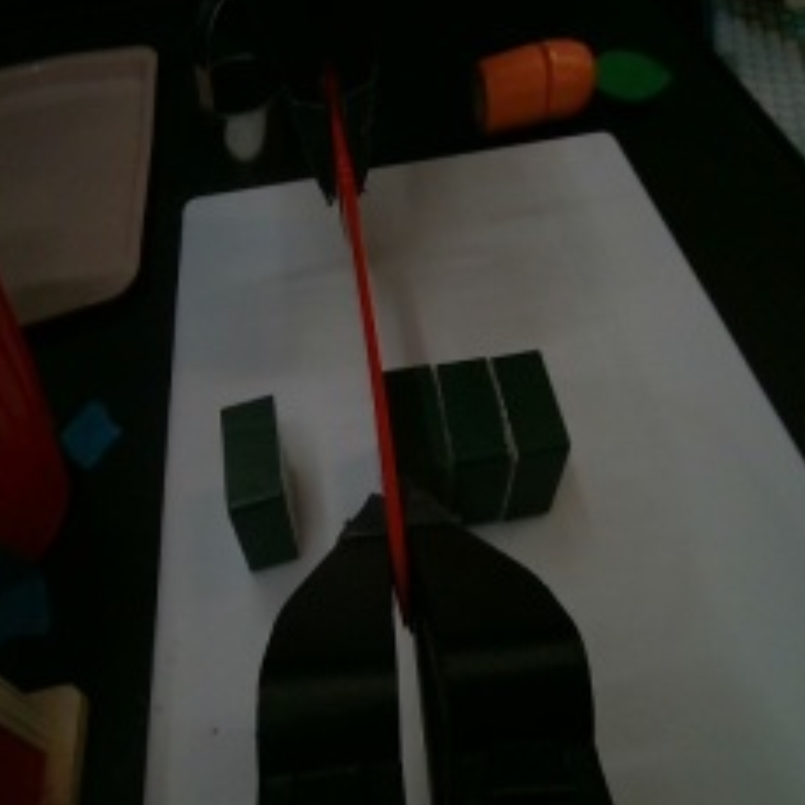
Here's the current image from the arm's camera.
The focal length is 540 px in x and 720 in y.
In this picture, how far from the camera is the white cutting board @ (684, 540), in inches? 8.1
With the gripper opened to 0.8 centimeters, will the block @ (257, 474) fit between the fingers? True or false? False.
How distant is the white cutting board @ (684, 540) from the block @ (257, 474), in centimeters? 16.2
